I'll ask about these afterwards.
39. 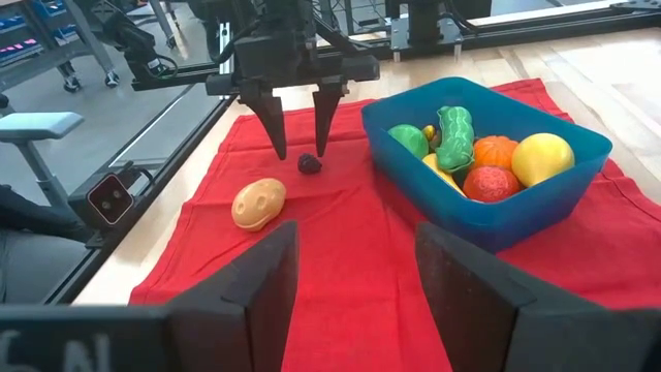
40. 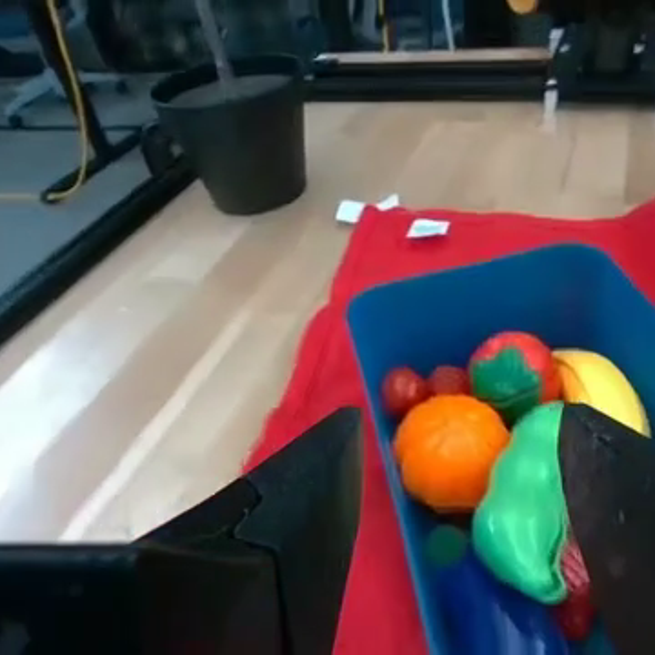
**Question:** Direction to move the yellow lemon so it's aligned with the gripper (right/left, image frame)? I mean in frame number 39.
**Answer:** left

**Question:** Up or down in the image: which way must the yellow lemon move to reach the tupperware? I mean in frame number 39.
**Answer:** down

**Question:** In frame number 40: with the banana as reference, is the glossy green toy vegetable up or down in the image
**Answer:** down

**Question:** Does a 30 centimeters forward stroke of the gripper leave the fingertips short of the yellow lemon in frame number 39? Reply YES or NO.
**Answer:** NO.

